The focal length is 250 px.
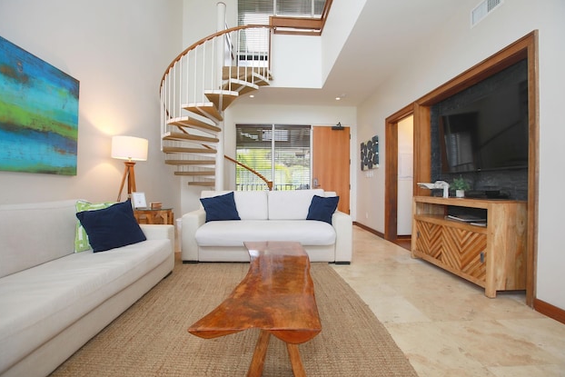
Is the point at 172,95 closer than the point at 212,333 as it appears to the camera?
No

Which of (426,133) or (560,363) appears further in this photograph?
(426,133)

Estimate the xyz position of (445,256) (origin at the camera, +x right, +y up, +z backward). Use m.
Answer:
(1.65, -0.69, -2.49)

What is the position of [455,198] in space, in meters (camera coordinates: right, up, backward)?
(1.71, -0.10, -2.43)

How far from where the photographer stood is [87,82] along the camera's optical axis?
2.56 meters

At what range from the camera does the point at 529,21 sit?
5.96ft

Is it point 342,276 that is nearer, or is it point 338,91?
point 342,276

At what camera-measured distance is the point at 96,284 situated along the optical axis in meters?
1.34

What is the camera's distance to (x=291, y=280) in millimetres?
1303

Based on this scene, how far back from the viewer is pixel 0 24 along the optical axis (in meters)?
1.75

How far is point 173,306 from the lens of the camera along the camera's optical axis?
1781mm

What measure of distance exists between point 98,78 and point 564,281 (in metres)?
4.39

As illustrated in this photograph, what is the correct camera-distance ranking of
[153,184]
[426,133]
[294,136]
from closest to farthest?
[426,133], [153,184], [294,136]

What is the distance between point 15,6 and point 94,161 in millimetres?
1356

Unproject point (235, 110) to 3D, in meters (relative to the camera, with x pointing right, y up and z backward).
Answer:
(-1.06, 1.79, -5.64)

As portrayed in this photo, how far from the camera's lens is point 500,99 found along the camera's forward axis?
221cm

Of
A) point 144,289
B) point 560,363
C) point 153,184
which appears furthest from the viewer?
point 153,184

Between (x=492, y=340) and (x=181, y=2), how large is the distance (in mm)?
6841

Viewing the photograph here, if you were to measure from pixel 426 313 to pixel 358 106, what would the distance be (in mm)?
4815

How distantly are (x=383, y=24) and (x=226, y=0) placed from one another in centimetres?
426

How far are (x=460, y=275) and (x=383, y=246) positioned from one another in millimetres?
1417

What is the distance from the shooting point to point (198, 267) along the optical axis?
2.66 metres

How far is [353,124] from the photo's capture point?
226 inches
